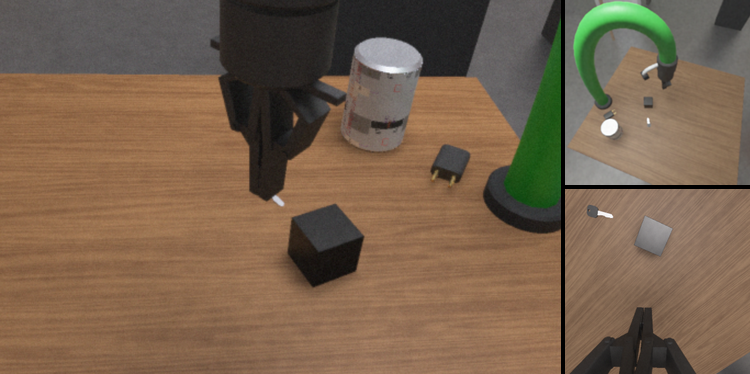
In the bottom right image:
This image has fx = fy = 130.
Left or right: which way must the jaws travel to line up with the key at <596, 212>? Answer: Left, as far as I can tell.
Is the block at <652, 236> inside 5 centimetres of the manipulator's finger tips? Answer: no
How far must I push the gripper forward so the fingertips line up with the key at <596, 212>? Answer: 132 millimetres along the approach axis.
